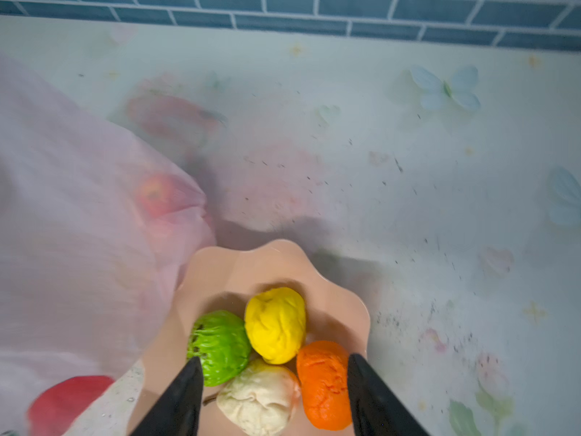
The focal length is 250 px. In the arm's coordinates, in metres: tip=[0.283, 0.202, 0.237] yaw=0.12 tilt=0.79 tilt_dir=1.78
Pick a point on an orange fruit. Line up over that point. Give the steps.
Orange fruit: at (322, 358)
Where the gripper would land: (283, 335)
Error right in the image ≈ 0.036 m
Error up in the image ≈ -0.016 m
Image right, in the arm's axes = (cos(yaw), sin(yaw)) = (cos(0.12), sin(0.12)) = (0.993, 0.120)
Image up, in the arm's axes = (-sin(yaw), cos(yaw)) = (-0.120, 0.993)
Move = error right · image right + error up · image up = 0.036 · (0.993, 0.120) + (-0.016) · (-0.120, 0.993) = (0.038, -0.012) m
Target = tip + move = (0.283, 0.202) + (0.038, -0.012) = (0.321, 0.190) m
Length of the move = √(0.038² + (-0.012)²) = 0.040 m
Lined up before moving (within 0.02 m)? 0.040 ≥ 0.02, so no
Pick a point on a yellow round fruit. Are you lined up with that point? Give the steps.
Yellow round fruit: at (274, 314)
Where the gripper would land: (283, 335)
Error right in the image ≈ -0.008 m
Error up in the image ≈ 0.019 m
Image right, in the arm's axes = (cos(yaw), sin(yaw)) = (cos(0.12), sin(0.12)) = (0.993, 0.120)
Image up, in the arm's axes = (-sin(yaw), cos(yaw)) = (-0.120, 0.993)
Move = error right · image right + error up · image up = -0.008 · (0.993, 0.120) + 0.019 · (-0.120, 0.993) = (-0.010, 0.018) m
Target = tip + move = (0.283, 0.202) + (-0.010, 0.018) = (0.273, 0.220) m
Length of the move = √((-0.010)² + 0.018²) = 0.021 m
Lined up (within 0.02 m)? 0.021 ≥ 0.02, so no
